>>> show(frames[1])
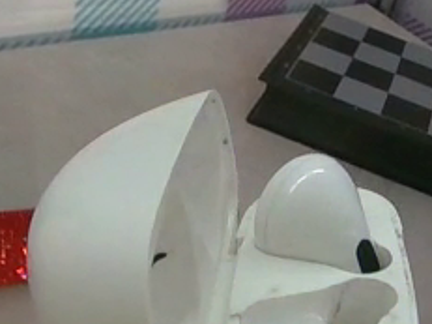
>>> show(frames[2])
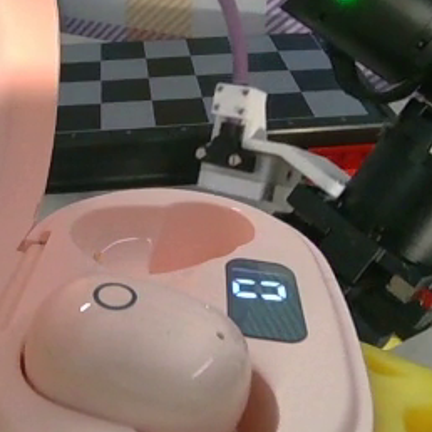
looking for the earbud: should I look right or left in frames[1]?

right

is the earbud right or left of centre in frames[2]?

left

